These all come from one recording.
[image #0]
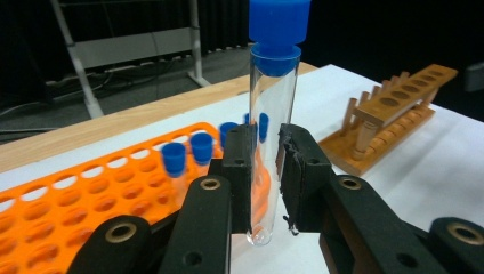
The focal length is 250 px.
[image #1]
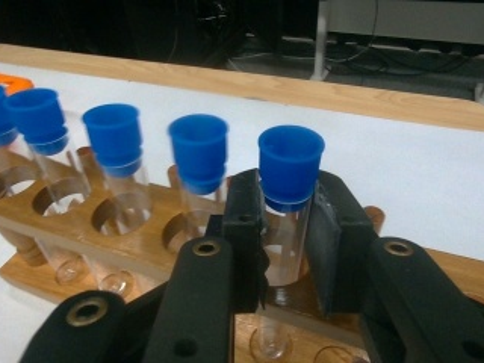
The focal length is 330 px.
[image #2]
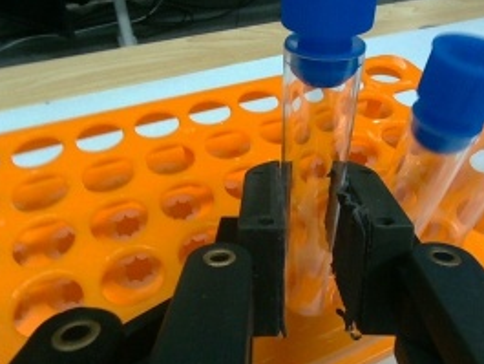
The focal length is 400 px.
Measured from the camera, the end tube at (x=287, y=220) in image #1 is 8.1 cm away.
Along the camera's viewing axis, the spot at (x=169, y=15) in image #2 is 183.2 cm out.
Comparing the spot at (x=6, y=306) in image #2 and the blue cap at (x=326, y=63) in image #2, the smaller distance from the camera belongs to the blue cap at (x=326, y=63) in image #2.
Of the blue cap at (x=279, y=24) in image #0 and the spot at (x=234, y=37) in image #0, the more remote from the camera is the spot at (x=234, y=37) in image #0.
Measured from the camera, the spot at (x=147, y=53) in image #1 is 153.8 cm away.
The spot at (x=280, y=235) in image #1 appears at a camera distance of 8.2 cm.
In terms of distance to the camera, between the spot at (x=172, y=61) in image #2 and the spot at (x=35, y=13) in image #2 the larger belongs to the spot at (x=35, y=13) in image #2.
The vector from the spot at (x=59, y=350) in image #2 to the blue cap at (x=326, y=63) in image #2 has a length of 5.7 cm.
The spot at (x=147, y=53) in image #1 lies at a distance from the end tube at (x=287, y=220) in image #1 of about 164.2 cm.
